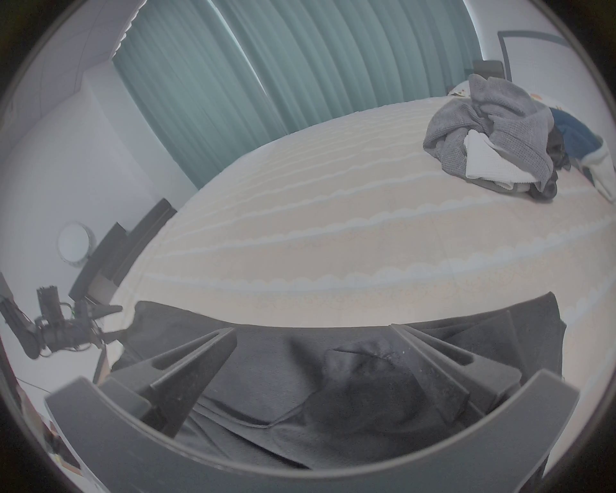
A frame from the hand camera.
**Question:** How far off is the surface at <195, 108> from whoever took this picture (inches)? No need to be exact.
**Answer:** The depth is 45 inches.

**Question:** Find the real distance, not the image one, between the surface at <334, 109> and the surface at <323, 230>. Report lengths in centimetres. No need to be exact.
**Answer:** About 124 centimetres.

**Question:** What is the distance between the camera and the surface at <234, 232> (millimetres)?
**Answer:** I'd estimate 309 millimetres.

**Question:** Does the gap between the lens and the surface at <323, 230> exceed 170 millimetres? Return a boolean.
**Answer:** True

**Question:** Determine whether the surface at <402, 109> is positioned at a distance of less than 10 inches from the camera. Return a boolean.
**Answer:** False

